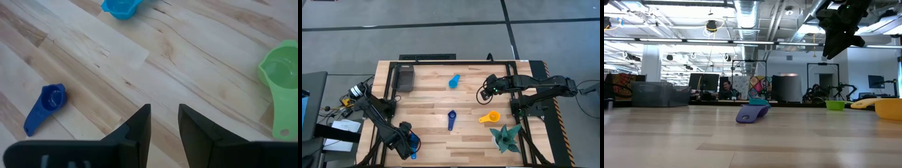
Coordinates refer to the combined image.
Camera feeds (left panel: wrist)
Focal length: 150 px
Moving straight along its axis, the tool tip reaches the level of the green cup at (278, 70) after 133 mm.
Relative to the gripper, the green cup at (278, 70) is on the right.
